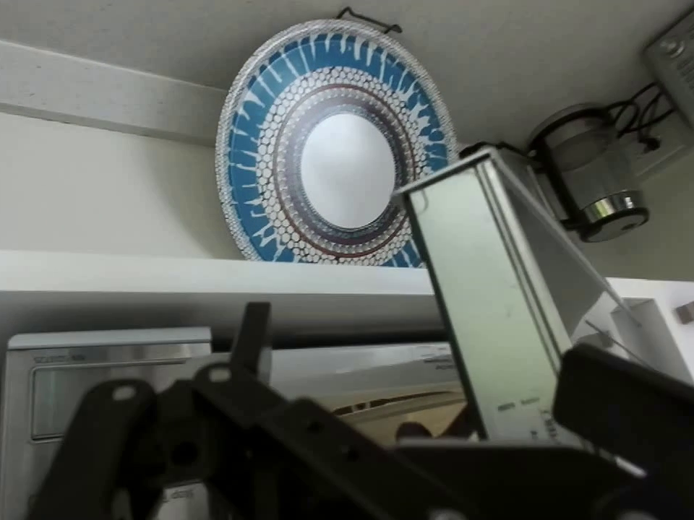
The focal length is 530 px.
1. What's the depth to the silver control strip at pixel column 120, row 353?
22.8 cm
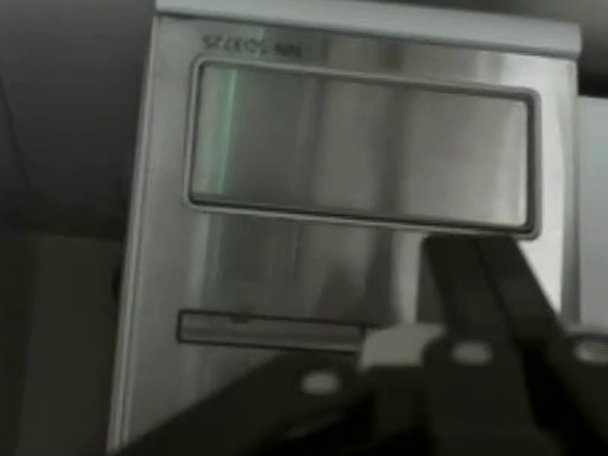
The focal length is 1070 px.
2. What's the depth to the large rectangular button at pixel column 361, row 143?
20.7 cm
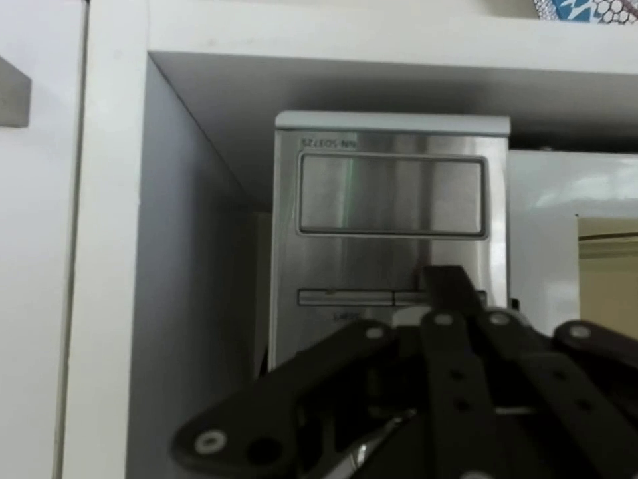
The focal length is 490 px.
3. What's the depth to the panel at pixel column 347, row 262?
17.2 cm
